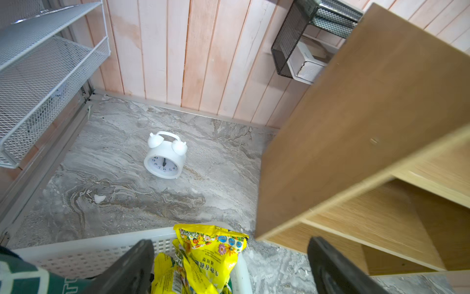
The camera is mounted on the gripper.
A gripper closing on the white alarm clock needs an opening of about 7.9 cm.
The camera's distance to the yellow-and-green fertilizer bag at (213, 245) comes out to 26.0 cm.
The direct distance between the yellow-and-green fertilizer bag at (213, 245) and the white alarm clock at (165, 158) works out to 20.6 cm.
